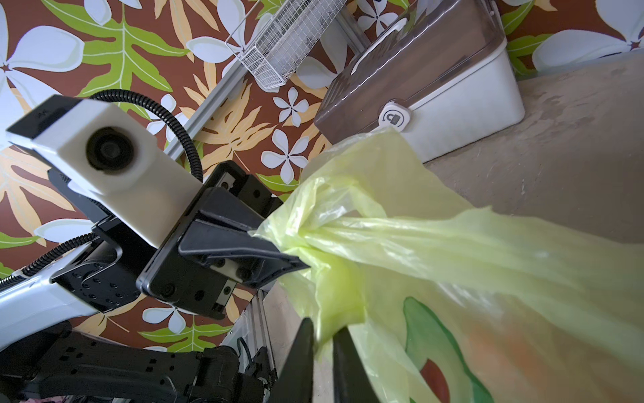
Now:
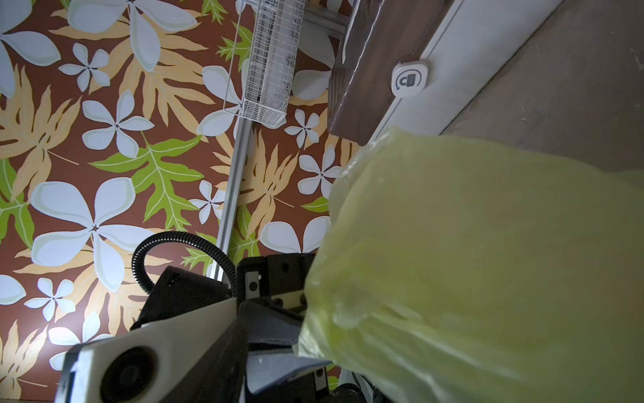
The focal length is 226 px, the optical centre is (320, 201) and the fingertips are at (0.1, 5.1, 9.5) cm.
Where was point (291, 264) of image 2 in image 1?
[262, 195]
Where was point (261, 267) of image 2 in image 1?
[239, 179]
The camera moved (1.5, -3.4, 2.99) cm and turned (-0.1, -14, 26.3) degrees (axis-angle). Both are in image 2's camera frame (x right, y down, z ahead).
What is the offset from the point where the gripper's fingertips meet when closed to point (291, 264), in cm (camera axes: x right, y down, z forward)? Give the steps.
Same point in image 1: (262, 195)
Lens distortion: small, but non-square pixels can throw off triangulation
Depth by eye ≈ 18.1 cm
Right of the camera ≈ -2.3 cm
Down from the camera ≈ 4.7 cm
Offset = (right, down, depth) - fingertips = (-2.3, 4.7, 18.1) - (0.1, 5.1, 9.5) = (-2.4, -0.4, 8.6) cm
If I closed now, would that point be between the fingertips? no
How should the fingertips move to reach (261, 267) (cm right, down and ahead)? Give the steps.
Same point in image 1: (239, 179)
Lens distortion: small, but non-square pixels can throw off triangulation
Depth by eye ≈ 17.4 cm
Right of the camera ≈ -4.6 cm
Down from the camera ≈ 4.8 cm
Offset = (right, down, depth) - fingertips = (-4.6, 4.8, 17.4) - (0.1, 5.1, 9.5) = (-4.7, -0.3, 7.9) cm
If I closed now, would that point be between the fingertips? no
